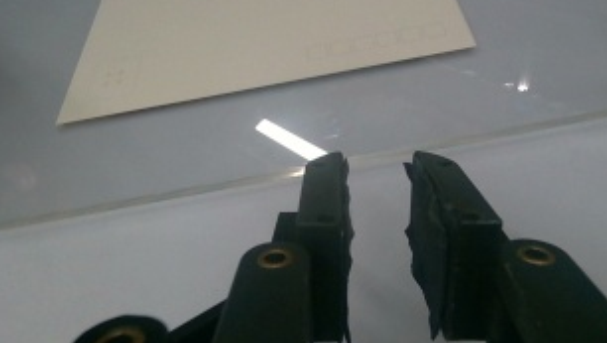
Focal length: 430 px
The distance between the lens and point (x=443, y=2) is 8 in.
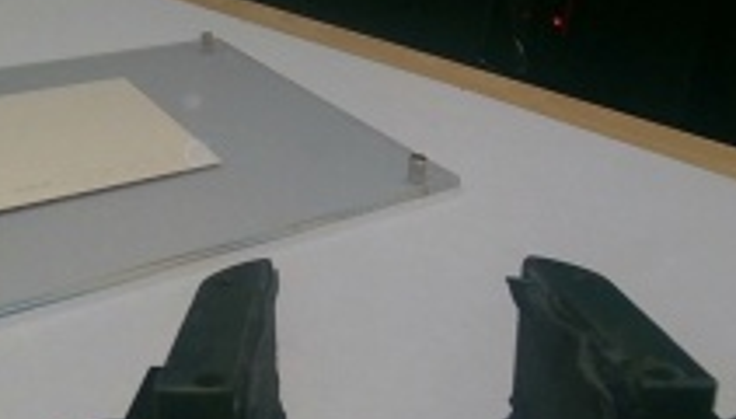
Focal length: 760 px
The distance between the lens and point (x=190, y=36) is 21 in.
